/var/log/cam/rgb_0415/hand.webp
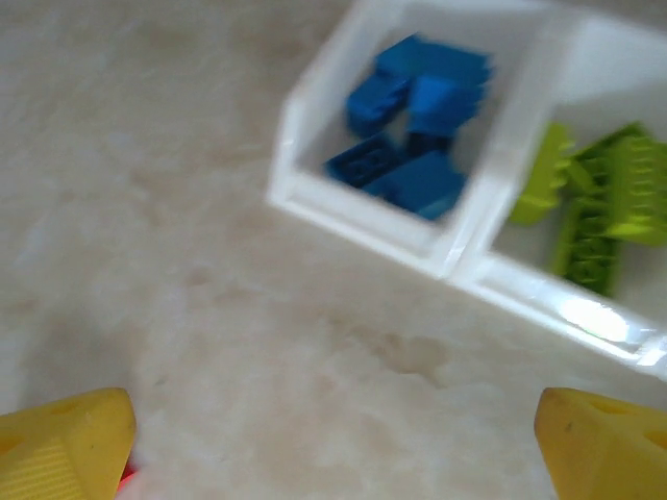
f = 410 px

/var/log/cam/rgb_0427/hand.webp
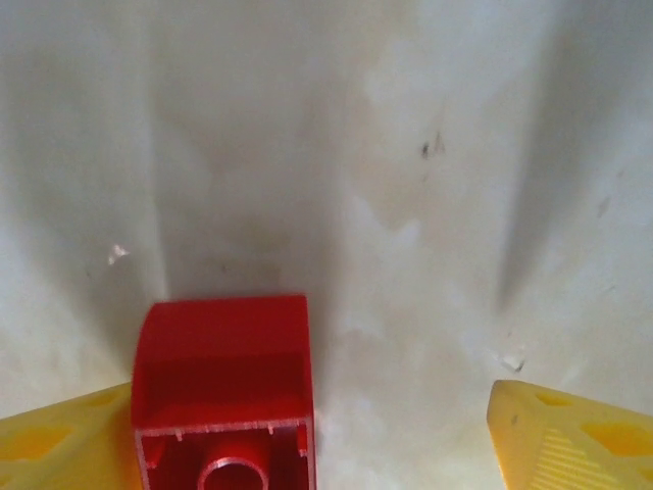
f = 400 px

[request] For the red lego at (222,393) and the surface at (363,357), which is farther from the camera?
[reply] The surface at (363,357).
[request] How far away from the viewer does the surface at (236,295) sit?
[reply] 8.9 centimeters.
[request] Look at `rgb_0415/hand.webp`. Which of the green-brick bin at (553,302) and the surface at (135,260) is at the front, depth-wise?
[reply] The green-brick bin at (553,302).
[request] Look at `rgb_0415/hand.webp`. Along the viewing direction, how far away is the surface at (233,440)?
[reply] 23.4 centimeters.
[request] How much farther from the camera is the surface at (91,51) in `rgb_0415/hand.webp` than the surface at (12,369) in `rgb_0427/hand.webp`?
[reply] 26.1 centimeters.
